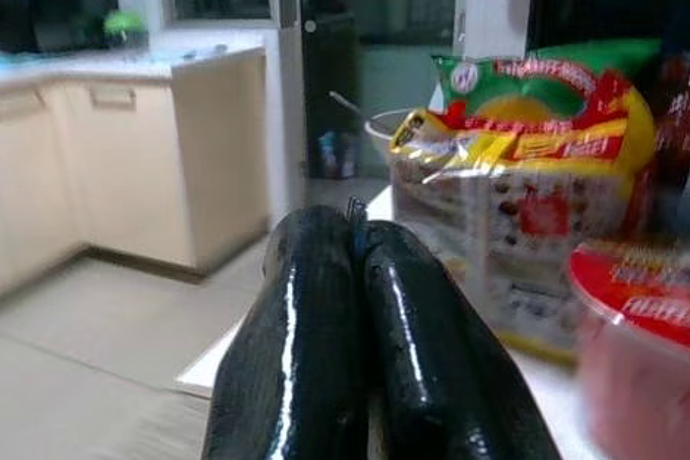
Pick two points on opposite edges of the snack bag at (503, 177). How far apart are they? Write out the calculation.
True span ≈ 14.4 cm
Endpoints: (403, 125), (612, 234)
Span in pixels = √((612 − 403)² + (234 − 125)²) = 236 px
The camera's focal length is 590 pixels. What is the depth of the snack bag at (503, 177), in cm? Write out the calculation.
Distance = focal length × true span / span in pixels = 590 × 14.4 / 236 = 36.0 cm
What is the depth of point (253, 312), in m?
0.071
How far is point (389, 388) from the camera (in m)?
0.063
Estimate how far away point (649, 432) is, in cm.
25.9
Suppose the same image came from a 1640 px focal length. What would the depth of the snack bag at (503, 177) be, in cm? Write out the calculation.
Distance = focal length × true span / span in pixels = 1640 × 14.4 / 236 = 100.1 cm
